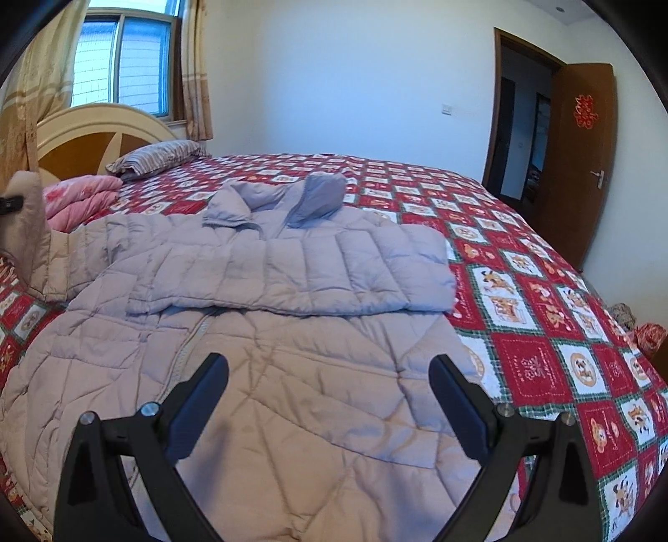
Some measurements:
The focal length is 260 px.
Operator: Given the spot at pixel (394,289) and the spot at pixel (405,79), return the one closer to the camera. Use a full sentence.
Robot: Looking at the spot at pixel (394,289) and the spot at pixel (405,79), what sits nearer the lens is the spot at pixel (394,289).
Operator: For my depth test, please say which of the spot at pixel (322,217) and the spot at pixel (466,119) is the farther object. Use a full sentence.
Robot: Of the spot at pixel (322,217) and the spot at pixel (466,119), the camera is farther from the spot at pixel (466,119).
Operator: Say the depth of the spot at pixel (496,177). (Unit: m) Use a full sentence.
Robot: The camera is separated from the spot at pixel (496,177) by 3.05 m.
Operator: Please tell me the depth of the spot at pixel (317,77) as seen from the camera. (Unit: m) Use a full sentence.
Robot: Seen from the camera, the spot at pixel (317,77) lies at a depth of 1.64 m.
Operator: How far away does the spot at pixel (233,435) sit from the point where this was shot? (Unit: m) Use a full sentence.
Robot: The distance from the camera to the spot at pixel (233,435) comes out to 0.12 m.
